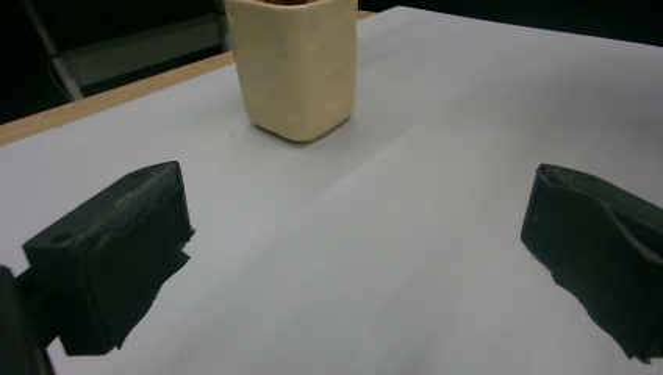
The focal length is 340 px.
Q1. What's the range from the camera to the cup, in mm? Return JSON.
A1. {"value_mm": 239}

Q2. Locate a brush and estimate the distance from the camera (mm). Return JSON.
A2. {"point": null, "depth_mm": null}

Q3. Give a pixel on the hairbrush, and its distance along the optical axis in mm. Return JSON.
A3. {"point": null, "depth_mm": null}

